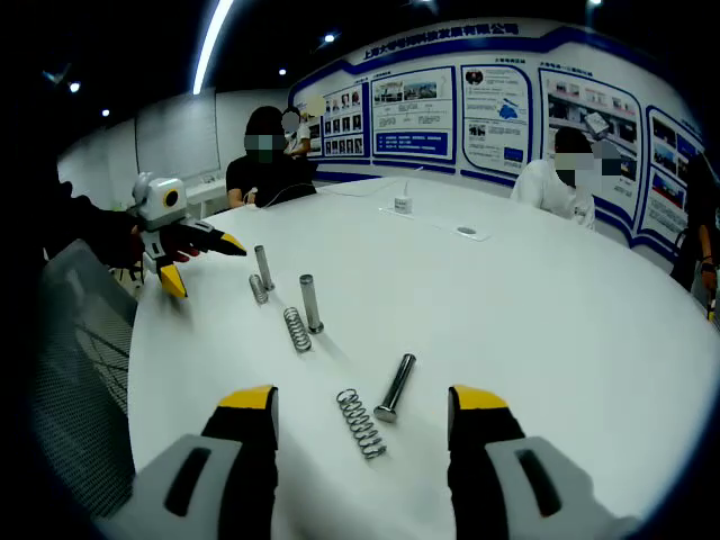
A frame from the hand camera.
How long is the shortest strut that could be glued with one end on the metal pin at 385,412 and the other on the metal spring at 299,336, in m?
0.077 metres
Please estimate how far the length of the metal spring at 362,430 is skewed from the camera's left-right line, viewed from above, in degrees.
68 deg
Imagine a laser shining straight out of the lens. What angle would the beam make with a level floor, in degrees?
29 deg
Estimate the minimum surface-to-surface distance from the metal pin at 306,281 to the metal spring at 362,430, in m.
0.070 metres
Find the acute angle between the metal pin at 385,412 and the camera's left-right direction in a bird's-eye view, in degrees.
67 deg
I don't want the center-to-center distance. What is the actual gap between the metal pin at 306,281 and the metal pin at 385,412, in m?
0.083 metres
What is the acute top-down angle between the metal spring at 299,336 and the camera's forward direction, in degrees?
27 deg
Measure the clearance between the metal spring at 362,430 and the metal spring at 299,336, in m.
0.053 metres
